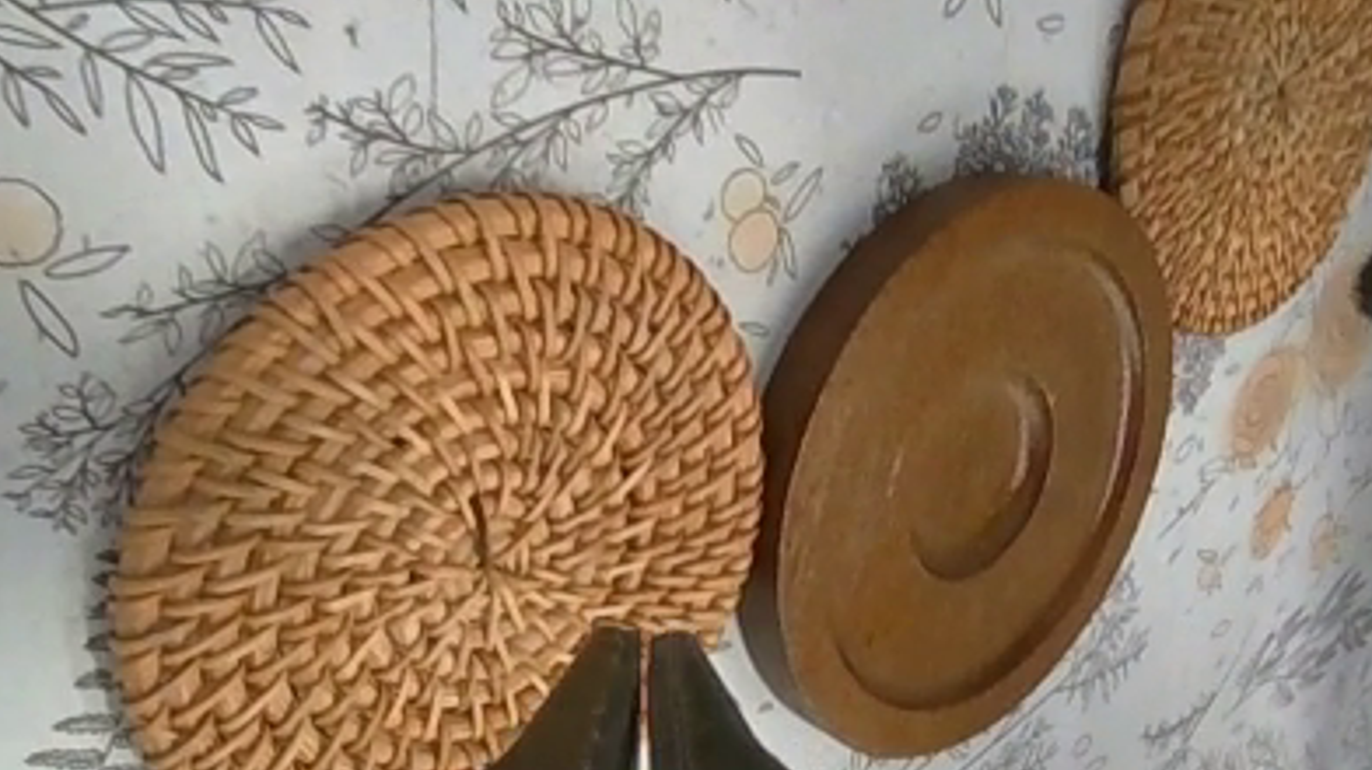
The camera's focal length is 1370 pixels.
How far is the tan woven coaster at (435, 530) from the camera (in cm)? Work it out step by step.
Actual size: about 9.4 cm
Edges: (122, 699), (725, 311)
Apparent size = sqrt((725 - 122)^2 + (699 - 311)^2) = 717 px
Depth = focal length * actual size / apparent size = 1370 * 9.4 / 717 = 18.0 cm
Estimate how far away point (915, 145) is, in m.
0.222
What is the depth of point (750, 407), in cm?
20.5
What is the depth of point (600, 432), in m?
0.187
